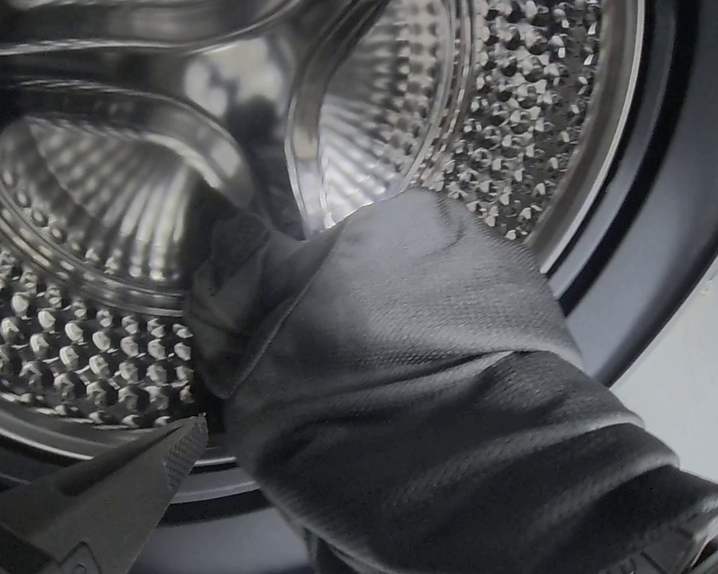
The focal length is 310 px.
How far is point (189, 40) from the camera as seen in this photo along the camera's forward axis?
157 mm

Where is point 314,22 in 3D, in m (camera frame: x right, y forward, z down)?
(-0.032, 0.184, -0.198)

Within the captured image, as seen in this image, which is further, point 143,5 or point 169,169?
point 169,169

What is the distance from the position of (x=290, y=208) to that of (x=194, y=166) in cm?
9.5

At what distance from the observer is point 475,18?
22.3cm

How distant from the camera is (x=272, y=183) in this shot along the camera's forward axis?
0.844 feet

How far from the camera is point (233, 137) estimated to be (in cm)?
21.6

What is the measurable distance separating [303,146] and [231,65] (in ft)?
0.297

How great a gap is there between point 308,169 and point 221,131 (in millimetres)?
84

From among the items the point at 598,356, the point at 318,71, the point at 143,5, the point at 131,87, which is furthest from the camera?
the point at 598,356

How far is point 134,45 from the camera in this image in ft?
0.470

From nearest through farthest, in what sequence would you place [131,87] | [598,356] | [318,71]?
[131,87] < [318,71] < [598,356]

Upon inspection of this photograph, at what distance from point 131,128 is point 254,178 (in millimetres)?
109

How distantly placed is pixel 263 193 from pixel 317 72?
11.2cm

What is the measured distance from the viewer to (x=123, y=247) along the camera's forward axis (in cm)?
23.7

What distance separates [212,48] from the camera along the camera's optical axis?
16.6cm

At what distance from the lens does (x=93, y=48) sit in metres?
0.131

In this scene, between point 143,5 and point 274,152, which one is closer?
point 143,5

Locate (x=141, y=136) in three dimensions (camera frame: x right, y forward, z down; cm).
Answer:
(-16.7, 19.1, -11.4)

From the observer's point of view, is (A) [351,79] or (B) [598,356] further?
(B) [598,356]

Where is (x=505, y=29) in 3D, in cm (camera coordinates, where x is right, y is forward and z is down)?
(13.4, 20.7, -22.5)

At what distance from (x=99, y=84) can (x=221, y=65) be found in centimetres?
9.3

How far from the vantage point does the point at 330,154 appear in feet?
0.890
